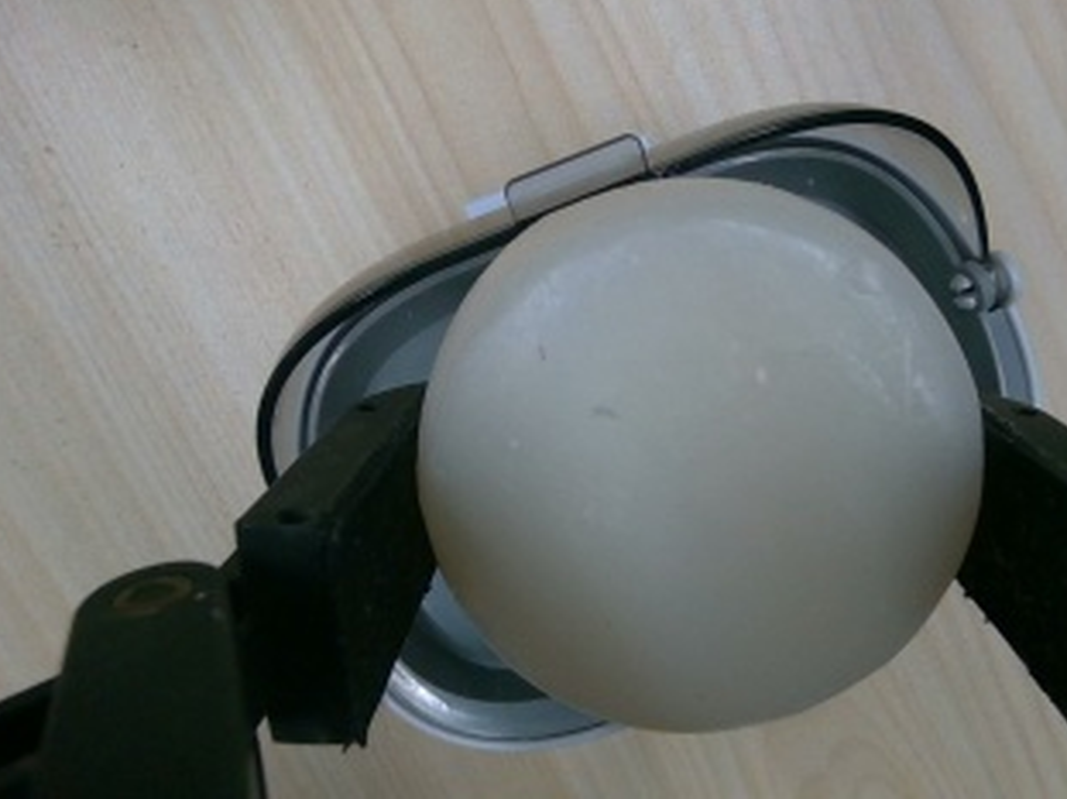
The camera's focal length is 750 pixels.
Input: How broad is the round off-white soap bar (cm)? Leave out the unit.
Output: 6.1
